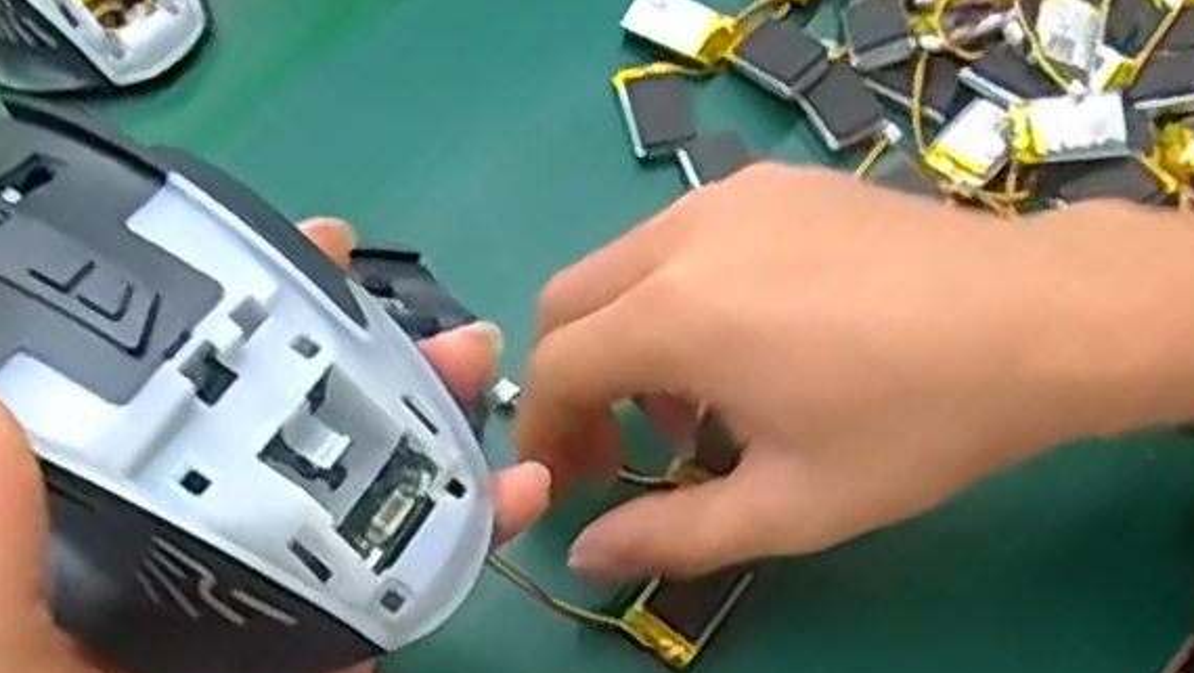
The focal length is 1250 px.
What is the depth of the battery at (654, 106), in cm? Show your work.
Endpoints: (653, 63), (653, 162)
Actual span ≈ 3.0 cm
Apparent span = 162 - 63 = 99 px
Depth = focal length × actual span / apparent span = 1250 × 3.0 / 99 = 37.9 cm
